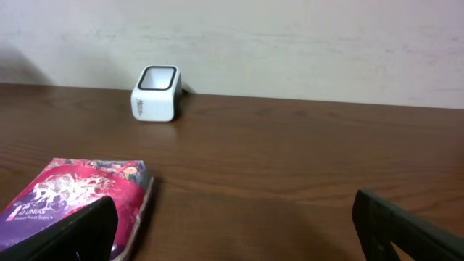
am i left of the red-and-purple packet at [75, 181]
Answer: nope
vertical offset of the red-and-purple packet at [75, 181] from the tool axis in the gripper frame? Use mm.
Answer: down 87
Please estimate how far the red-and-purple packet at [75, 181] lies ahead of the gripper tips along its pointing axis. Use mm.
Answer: 135
